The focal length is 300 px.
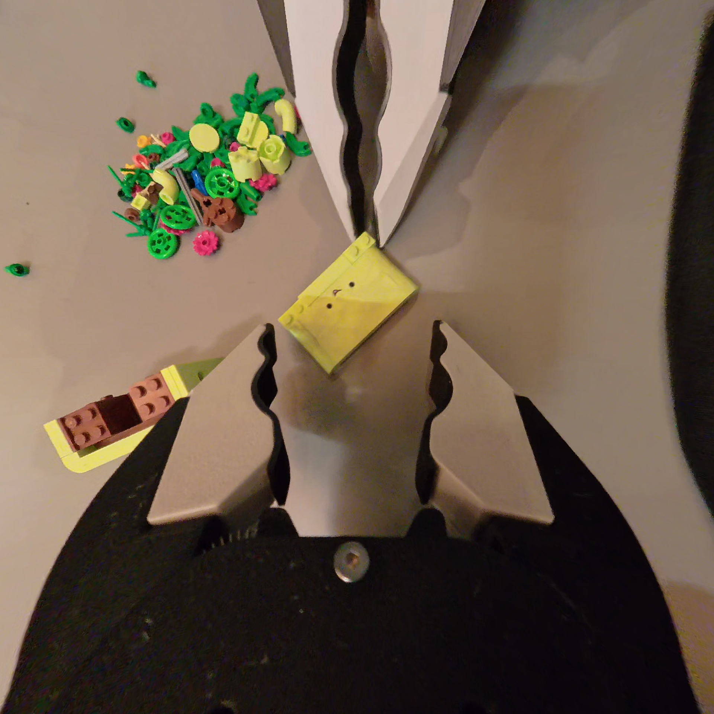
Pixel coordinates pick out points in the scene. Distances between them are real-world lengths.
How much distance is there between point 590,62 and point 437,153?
89 mm

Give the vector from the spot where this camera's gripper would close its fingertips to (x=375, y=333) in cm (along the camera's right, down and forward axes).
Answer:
(1.0, 0.2, 0.4)

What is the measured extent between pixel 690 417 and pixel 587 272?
0.243ft

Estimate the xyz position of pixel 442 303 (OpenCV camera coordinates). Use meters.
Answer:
(0.044, -0.028, 0.154)

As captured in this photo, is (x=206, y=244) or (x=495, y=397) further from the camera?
(x=206, y=244)

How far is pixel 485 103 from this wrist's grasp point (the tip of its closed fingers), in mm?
141

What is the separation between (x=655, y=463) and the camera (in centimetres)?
13.2

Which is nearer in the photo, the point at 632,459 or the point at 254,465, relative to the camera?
the point at 254,465

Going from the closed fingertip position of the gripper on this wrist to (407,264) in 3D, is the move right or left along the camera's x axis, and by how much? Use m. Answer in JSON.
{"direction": "right", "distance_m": 0.027}

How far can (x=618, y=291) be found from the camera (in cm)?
14.2

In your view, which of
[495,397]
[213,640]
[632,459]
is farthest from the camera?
[632,459]

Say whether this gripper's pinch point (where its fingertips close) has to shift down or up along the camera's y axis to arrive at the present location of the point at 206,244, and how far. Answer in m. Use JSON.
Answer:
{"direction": "up", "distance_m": 0.050}

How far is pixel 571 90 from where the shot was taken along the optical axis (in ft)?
0.509

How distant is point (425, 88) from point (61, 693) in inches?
6.65

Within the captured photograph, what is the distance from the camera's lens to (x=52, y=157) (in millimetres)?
199

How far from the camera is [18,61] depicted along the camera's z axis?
213mm

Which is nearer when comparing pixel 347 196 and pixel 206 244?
pixel 347 196

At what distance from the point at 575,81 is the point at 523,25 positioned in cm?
4.4

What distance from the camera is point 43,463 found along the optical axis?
0.176m

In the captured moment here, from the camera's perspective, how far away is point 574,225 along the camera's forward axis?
14.8cm

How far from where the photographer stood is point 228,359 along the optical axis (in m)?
0.106

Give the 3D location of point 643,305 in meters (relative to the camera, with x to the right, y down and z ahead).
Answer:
(0.134, -0.024, 0.140)

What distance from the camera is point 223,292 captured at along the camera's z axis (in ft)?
0.564

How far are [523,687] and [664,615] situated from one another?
0.095 feet

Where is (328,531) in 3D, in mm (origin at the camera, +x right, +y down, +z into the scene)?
(-14, 87, 150)

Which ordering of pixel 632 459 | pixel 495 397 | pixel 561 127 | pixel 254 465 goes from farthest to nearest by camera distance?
pixel 561 127 → pixel 632 459 → pixel 495 397 → pixel 254 465

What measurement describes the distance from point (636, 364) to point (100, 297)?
29.1cm
